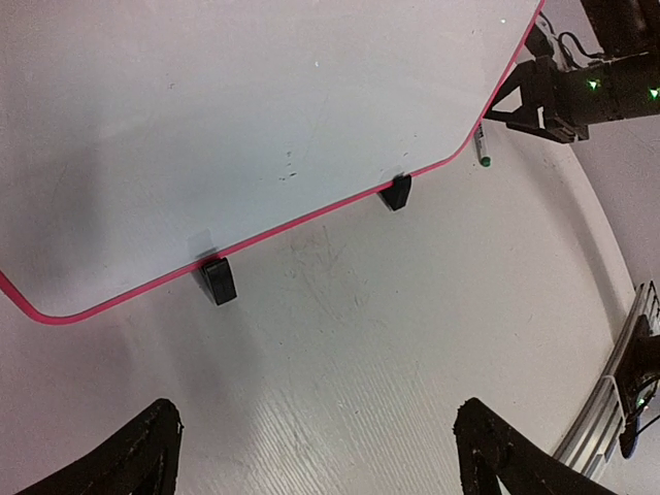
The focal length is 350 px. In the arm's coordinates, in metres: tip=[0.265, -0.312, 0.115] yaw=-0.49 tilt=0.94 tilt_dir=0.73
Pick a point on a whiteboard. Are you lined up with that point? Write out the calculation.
Whiteboard: pixel (172, 131)
Where the gripper would land if lowered vertically: (241, 401)
Gap right in the picture ≈ -0.056 m
Gap up in the picture ≈ 0.092 m
Picture right, in the arm's axes = (cos(yaw), sin(yaw)) = (cos(-0.49), sin(-0.49)) = (0.882, -0.471)
Picture up, in the arm's axes = (-sin(yaw), cos(yaw)) = (0.471, 0.882)
Move = gap right × picture right + gap up × picture up = -0.056 × (0.882, -0.471) + 0.092 × (0.471, 0.882) = (-0.006, 0.108) m
Goal = tip + move = (0.265, -0.312) + (-0.006, 0.108) = (0.259, -0.204) m
Distance to move = √((-0.006)² + 0.108²) = 0.108 m
Lined up (within 0.02 m)? 0.108 ≥ 0.02, so no
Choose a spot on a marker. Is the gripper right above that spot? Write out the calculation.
Marker: pixel (487, 162)
Where the gripper would land if lowered vertically: (241, 401)
Gap right in the picture ≈ 0.251 m
Gap up in the picture ≈ 0.238 m
Picture right, in the arm's axes = (cos(yaw), sin(yaw)) = (cos(-0.49), sin(-0.49)) = (0.882, -0.471)
Picture up, in the arm's axes = (-sin(yaw), cos(yaw)) = (0.471, 0.882)
Move = gap right × picture right + gap up × picture up = 0.251 × (0.882, -0.471) + 0.238 × (0.471, 0.882) = (0.333, 0.092) m
Goal = tip + move = (0.265, -0.312) + (0.333, 0.092) = (0.598, -0.220) m
Distance to move = √(0.333² + 0.092²) = 0.345 m
Lined up (within 0.02 m)? 0.345 ≥ 0.02, so no
